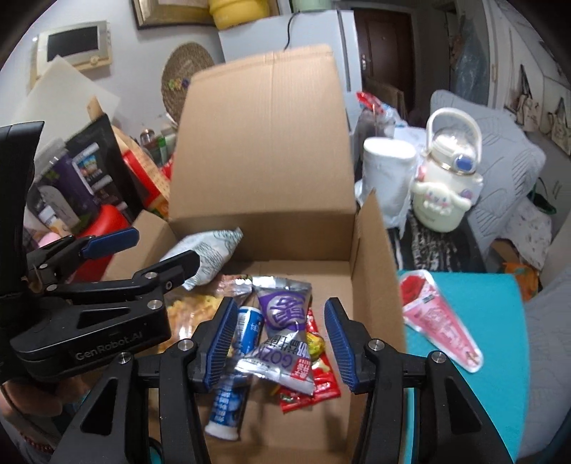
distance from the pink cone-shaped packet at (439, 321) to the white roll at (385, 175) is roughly 20 centimeters
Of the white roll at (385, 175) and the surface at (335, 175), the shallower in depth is the surface at (335, 175).
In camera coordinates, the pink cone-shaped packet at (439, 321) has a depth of 19 centimeters.
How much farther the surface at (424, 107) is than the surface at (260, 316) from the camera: 199 centimeters.
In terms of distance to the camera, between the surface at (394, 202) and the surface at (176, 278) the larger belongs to the surface at (394, 202).
